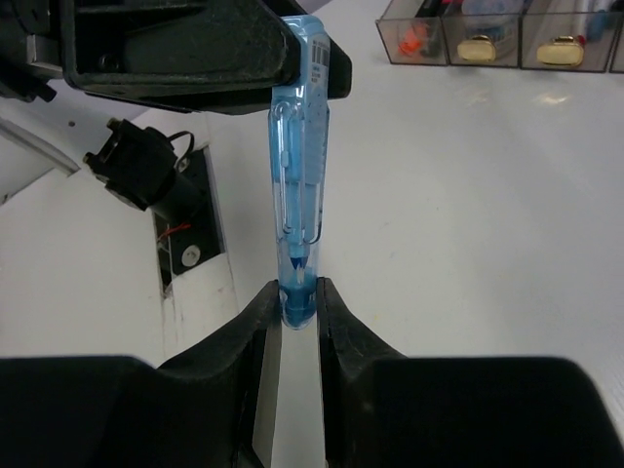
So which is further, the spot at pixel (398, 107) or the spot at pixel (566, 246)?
When the spot at pixel (398, 107) and the spot at pixel (566, 246) are compared by camera distance, the farther is the spot at pixel (398, 107).

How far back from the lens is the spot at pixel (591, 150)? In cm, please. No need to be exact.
Relative to the camera, the spot at pixel (591, 150) sits at a depth of 34 centimeters.

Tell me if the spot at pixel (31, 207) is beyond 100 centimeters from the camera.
No.

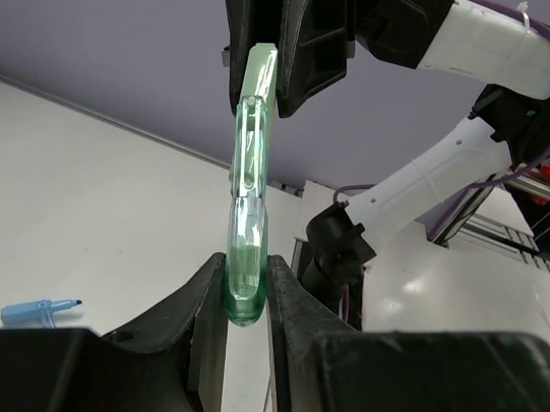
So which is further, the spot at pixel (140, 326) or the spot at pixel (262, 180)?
When the spot at pixel (140, 326) and the spot at pixel (262, 180) are compared by camera distance, the farther is the spot at pixel (262, 180).

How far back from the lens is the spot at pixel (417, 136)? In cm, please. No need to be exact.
Relative to the camera, the spot at pixel (417, 136) sits at a depth of 76 centimeters.

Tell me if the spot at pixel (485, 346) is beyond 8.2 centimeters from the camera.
No.

